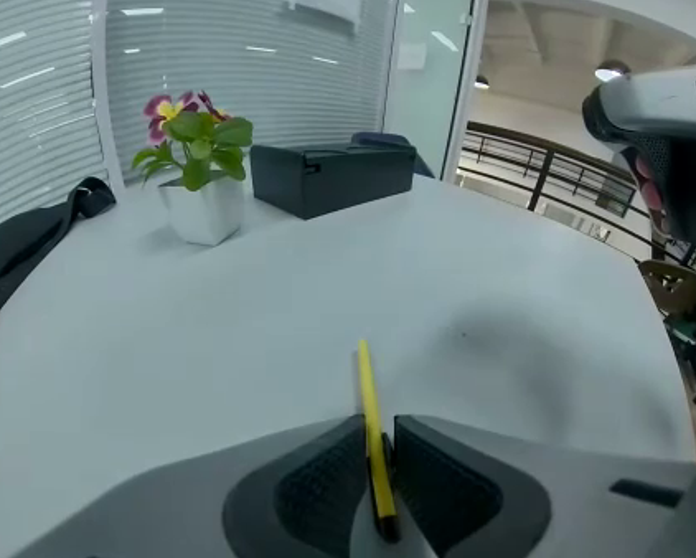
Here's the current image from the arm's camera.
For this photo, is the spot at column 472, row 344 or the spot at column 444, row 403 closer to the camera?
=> the spot at column 444, row 403
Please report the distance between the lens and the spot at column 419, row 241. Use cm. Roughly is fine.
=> about 27 cm
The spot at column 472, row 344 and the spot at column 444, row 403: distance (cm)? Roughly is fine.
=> about 5 cm
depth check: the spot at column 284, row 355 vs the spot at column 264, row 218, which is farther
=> the spot at column 264, row 218
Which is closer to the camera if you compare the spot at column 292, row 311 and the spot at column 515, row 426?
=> the spot at column 515, row 426
